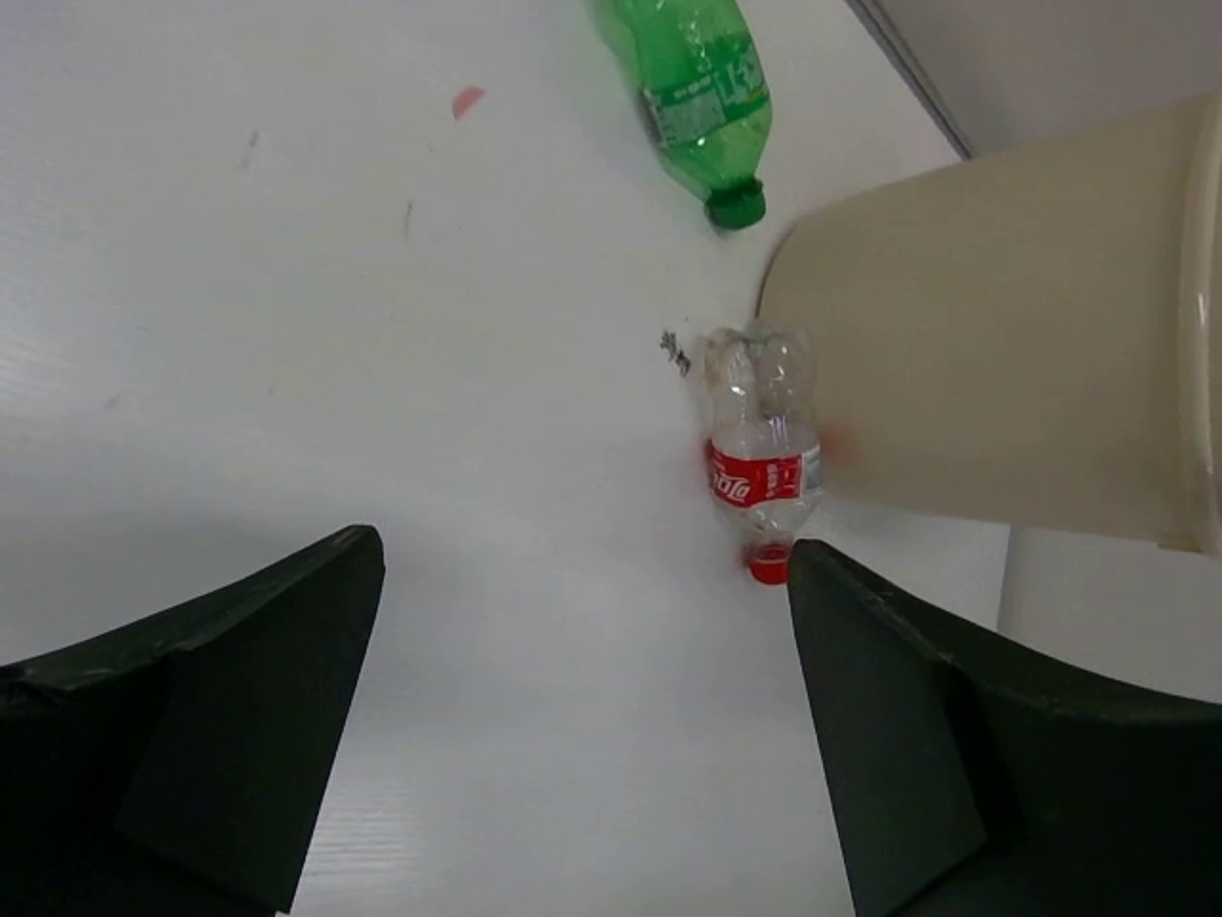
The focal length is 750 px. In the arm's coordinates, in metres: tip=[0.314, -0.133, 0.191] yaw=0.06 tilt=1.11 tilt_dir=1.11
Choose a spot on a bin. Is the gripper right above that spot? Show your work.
Bin: at (1012, 365)
Spot straight below the gripper: (259, 510)
Error right in the picture ≈ 0.279 m
Error up in the picture ≈ 0.066 m
Picture right, in the arm's axes = (cos(yaw), sin(yaw)) = (cos(0.06), sin(0.06)) = (0.998, 0.060)
Picture up, in the arm's axes = (-sin(yaw), cos(yaw)) = (-0.060, 0.998)
Move = error right × picture right + error up × picture up = 0.279 × (0.998, 0.060) + 0.066 × (-0.060, 0.998) = (0.274, 0.083) m
Goal = tip + move = (0.314, -0.133) + (0.274, 0.083) = (0.588, -0.050) m
Distance to move = √(0.274² + 0.083²) = 0.286 m
Lined up (within 0.02 m)? 0.286 ≥ 0.02, so no
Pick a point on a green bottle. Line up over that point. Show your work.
Green bottle: at (705, 98)
Spot straight below the gripper: (259, 510)
Error right in the picture ≈ 0.193 m
Error up in the picture ≈ 0.203 m
Picture right, in the arm's axes = (cos(yaw), sin(yaw)) = (cos(0.06), sin(0.06)) = (0.998, 0.060)
Picture up, in the arm's axes = (-sin(yaw), cos(yaw)) = (-0.060, 0.998)
Move = error right × picture right + error up × picture up = 0.193 × (0.998, 0.060) + 0.203 × (-0.060, 0.998) = (0.180, 0.214) m
Goal = tip + move = (0.314, -0.133) + (0.180, 0.214) = (0.494, 0.081) m
Distance to move = √(0.180² + 0.214²) = 0.280 m
Already lined up (within 0.02 m)? 0.280 ≥ 0.02, so no
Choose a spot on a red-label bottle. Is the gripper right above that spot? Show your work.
Red-label bottle: at (762, 461)
Spot straight below the gripper: (259, 510)
Error right in the picture ≈ 0.249 m
Error up in the picture ≈ 0.022 m
Picture right, in the arm's axes = (cos(yaw), sin(yaw)) = (cos(0.06), sin(0.06)) = (0.998, 0.060)
Picture up, in the arm's axes = (-sin(yaw), cos(yaw)) = (-0.060, 0.998)
Move = error right × picture right + error up × picture up = 0.249 × (0.998, 0.060) + 0.022 × (-0.060, 0.998) = (0.247, 0.037) m
Goal = tip + move = (0.314, -0.133) + (0.247, 0.037) = (0.561, -0.096) m
Distance to move = √(0.247² + 0.037²) = 0.250 m
Lined up (within 0.02 m)? 0.250 ≥ 0.02, so no
